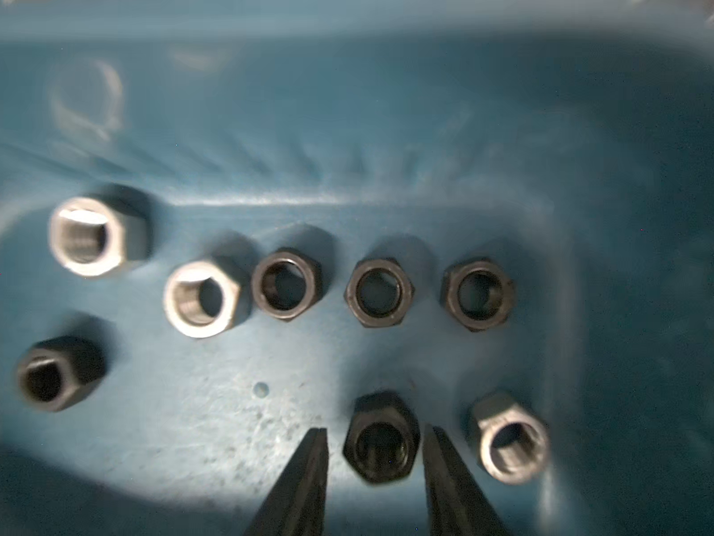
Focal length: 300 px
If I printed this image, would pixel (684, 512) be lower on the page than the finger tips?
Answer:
Yes.
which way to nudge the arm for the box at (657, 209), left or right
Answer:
My answer: right.
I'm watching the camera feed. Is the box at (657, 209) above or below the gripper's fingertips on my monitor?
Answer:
In the picture, the box at (657, 209) is above the gripper's fingertips.
